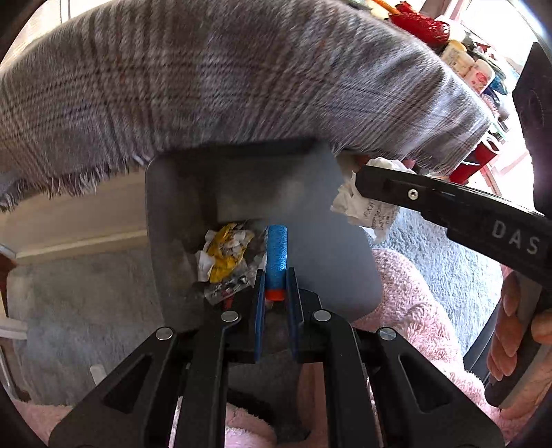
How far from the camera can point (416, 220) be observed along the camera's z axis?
551mm

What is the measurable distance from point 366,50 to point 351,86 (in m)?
0.038

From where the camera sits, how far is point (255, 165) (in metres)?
0.202

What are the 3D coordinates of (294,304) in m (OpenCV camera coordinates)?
(0.008, 0.035, 0.086)

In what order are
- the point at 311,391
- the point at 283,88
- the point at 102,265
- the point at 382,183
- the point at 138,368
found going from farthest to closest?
the point at 102,265
the point at 311,391
the point at 283,88
the point at 382,183
the point at 138,368

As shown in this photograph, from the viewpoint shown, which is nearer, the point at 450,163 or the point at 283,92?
the point at 283,92

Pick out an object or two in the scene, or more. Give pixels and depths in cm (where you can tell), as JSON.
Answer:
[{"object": "plaid grey cloth", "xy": [241, 75], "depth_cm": 11.5}, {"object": "blue foam dart", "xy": [276, 251], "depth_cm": 11.6}, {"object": "open grey trash bin", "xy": [172, 214], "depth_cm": 15.6}, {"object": "red colander", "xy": [424, 25]}]

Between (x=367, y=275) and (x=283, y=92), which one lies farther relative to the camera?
(x=367, y=275)

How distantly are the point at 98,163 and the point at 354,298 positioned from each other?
0.259 m

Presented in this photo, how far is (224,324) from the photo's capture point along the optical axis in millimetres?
70

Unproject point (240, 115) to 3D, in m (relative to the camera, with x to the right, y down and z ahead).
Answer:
(-0.029, -0.085, 0.152)

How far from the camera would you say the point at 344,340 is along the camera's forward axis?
0.200 ft

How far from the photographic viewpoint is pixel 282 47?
0.097 meters

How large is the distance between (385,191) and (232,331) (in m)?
0.095

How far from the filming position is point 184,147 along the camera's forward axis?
0.564 ft

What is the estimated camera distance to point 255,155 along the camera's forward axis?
197 millimetres

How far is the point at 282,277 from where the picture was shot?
0.112 metres

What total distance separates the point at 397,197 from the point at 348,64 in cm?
10.4
